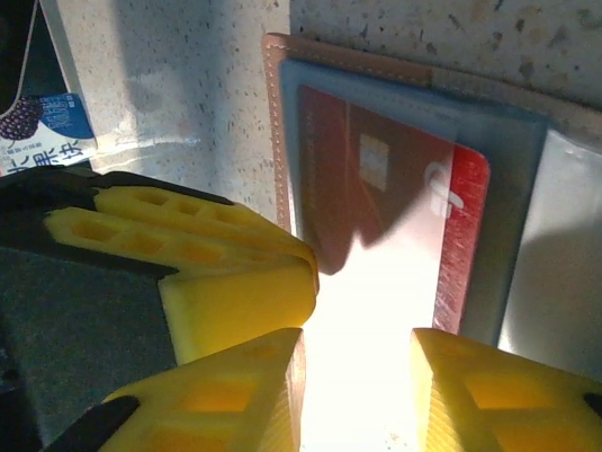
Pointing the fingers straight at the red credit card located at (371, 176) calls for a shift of 3mm right and 30mm up.
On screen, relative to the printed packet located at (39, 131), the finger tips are lower.
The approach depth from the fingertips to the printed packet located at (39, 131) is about 315mm.
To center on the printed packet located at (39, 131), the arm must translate left.
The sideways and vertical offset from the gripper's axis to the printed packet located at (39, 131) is 290mm left and 61mm down.
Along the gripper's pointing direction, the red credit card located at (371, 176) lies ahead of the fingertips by 23mm.
